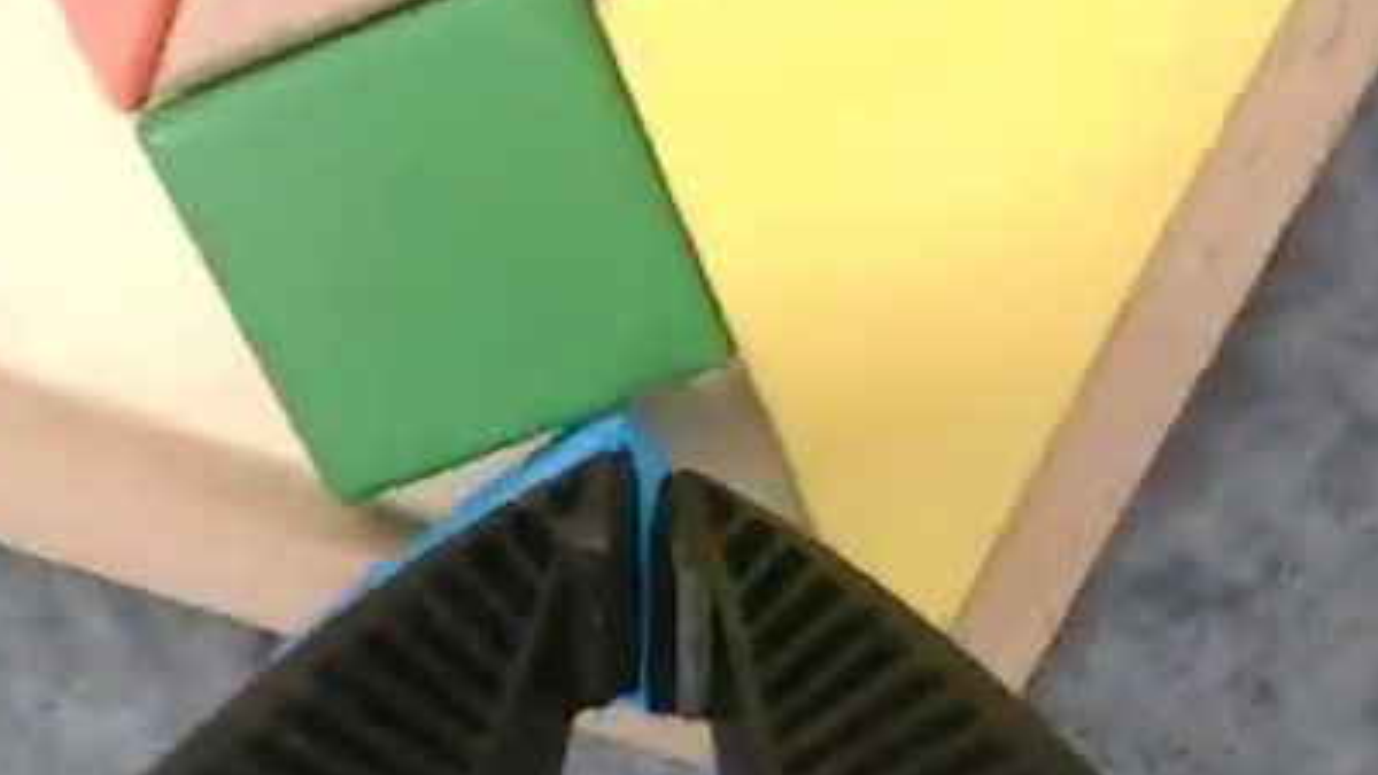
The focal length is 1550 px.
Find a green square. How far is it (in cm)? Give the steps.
Location: (425, 204)
Edges: (237, 313), (648, 152)
Span in pixels = √((648 - 237)² + (313 - 152)²) = 441 px
Physical span ≈ 3.4 cm
Distance = focal length × physical span / span in pixels = 1550 × 3.4 / 441 = 12.0 cm
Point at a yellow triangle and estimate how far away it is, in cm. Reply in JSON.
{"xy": [938, 101], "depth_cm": 11.9}
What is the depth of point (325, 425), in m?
0.123
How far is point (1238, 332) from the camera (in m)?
0.136
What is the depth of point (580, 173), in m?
0.117
